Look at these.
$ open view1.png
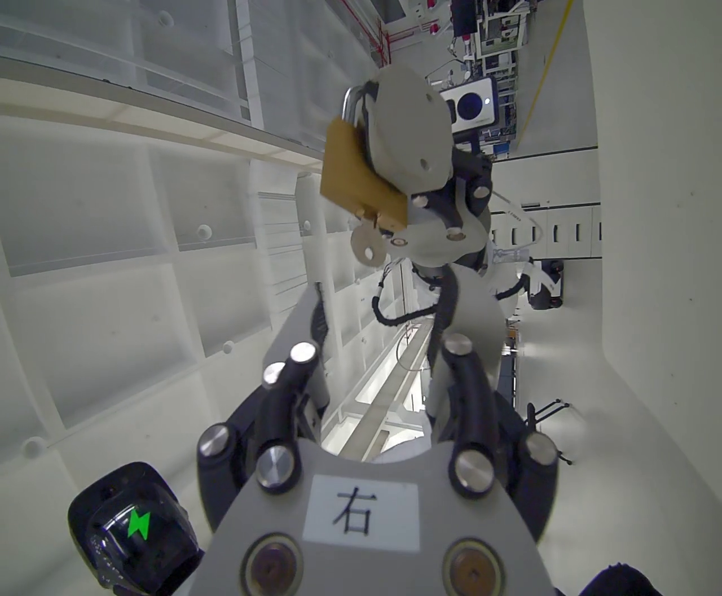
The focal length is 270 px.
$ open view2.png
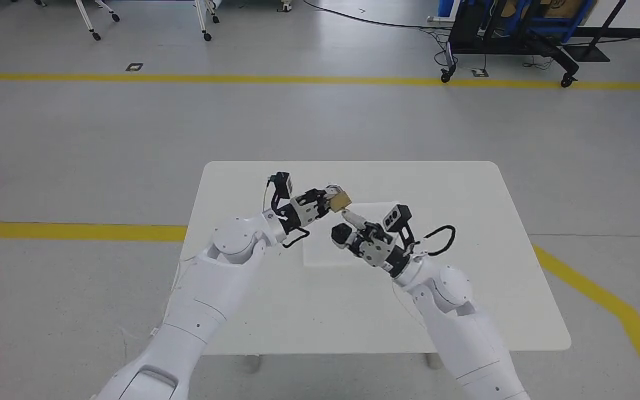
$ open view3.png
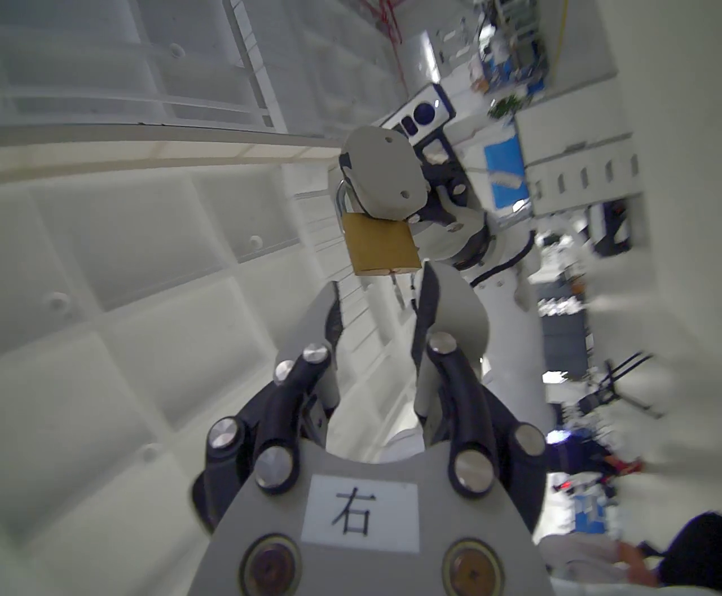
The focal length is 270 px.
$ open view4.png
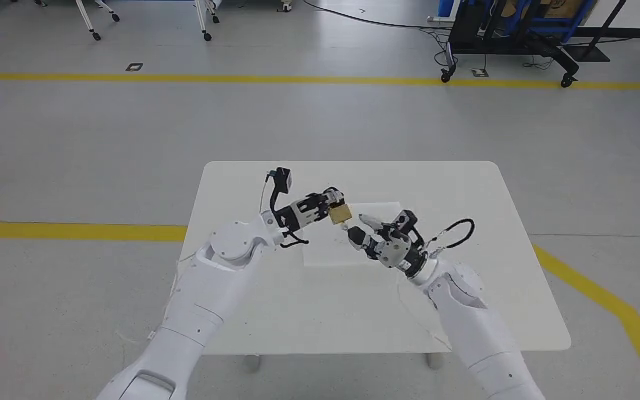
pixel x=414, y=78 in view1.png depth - 115 millimeters
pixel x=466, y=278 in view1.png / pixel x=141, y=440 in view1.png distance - 3110 millimeters
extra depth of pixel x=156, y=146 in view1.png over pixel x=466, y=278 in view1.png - 2214 millimeters
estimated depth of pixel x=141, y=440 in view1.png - 2151 millimeters
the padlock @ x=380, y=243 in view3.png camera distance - 143 millimeters
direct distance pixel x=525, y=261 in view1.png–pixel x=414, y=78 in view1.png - 178 millimeters
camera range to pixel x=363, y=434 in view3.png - 3855 millimeters
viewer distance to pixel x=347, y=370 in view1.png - 4898 millimeters
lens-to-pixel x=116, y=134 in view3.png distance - 1741 millimeters
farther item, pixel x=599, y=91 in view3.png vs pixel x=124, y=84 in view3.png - pixel x=124, y=84 in view3.png
